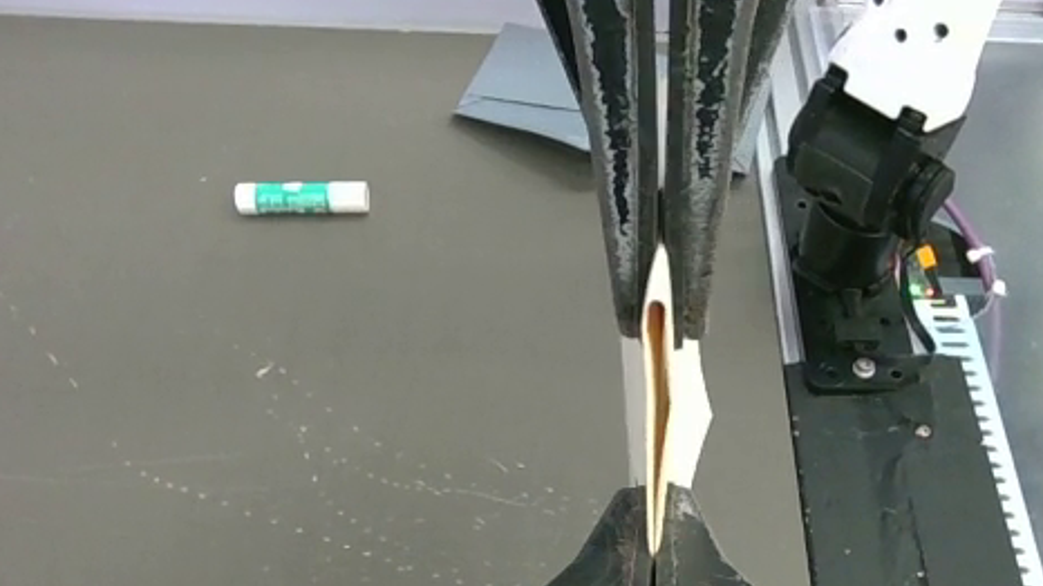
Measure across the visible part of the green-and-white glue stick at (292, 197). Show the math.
Actual size ~ 8.4 cm
Edge pixels: (236, 197), (368, 197)
Size in pixels = 368 - 236 = 132 px
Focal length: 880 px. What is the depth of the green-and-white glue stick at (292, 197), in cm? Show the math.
Distance = focal length * actual size / size in pixels = 880 * 8.4 / 132 = 56.0 cm
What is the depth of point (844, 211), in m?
0.488
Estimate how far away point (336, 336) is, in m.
0.530
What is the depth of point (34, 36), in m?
0.655
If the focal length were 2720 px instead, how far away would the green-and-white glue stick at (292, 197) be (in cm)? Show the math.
Distance = focal length * actual size / size in pixels = 2720 * 8.4 / 132 = 173.1 cm
